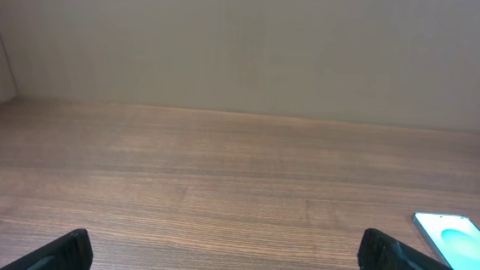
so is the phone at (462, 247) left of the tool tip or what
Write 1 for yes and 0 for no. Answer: 0
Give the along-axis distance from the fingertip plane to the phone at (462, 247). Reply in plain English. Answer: In the gripper's forward direction, the gap from the tips to the phone at (462, 247) measures 0.16 m.
